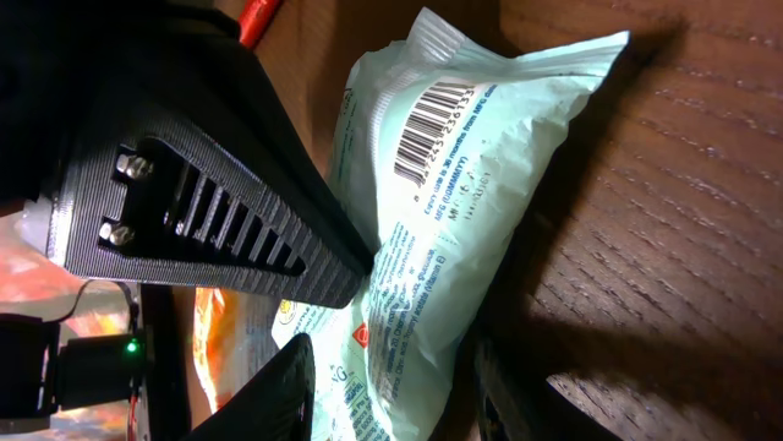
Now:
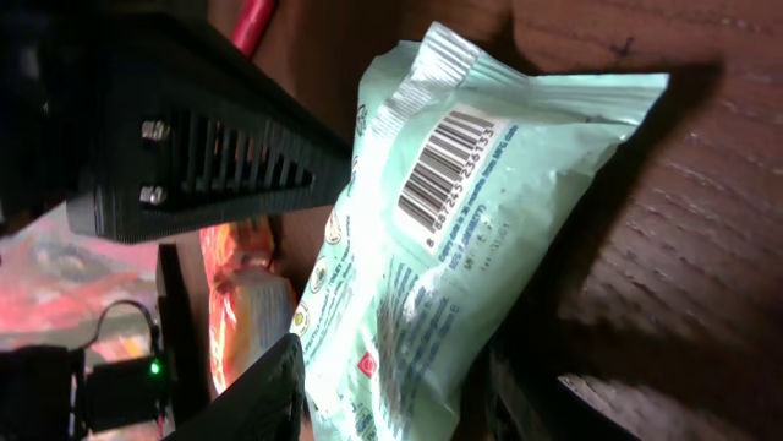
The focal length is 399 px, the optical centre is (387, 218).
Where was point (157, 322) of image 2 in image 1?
[136, 301]
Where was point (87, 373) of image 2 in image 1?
[61, 346]
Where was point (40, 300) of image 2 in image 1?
[16, 270]
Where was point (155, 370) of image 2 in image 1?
[132, 349]
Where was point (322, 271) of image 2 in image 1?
hidden
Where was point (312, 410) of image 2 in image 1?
hidden
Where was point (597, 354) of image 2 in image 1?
[590, 354]
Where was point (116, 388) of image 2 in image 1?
[90, 364]
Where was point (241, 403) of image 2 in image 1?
on the gripper
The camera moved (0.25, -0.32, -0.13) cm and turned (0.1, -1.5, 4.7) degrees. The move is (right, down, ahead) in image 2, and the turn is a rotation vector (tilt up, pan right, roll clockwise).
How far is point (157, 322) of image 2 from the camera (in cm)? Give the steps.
Same point in image 1: (136, 301)
Lens distortion: small
Without the rotation = (136, 301) rotated by (-0.1, 1.5, -4.7) degrees = (158, 320)
Parallax in y = 320 - 322 = -2 px, too small to triangulate
Depth ~ 44.4 cm
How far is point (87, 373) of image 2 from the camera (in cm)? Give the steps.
Same point in image 1: (61, 346)
Lens distortion: small
Without the rotation = (61, 346) rotated by (-0.1, 1.5, -4.7) degrees = (89, 370)
Parallax in y = 370 - 373 = -3 px, too small to triangulate
Depth ~ 37.1 cm
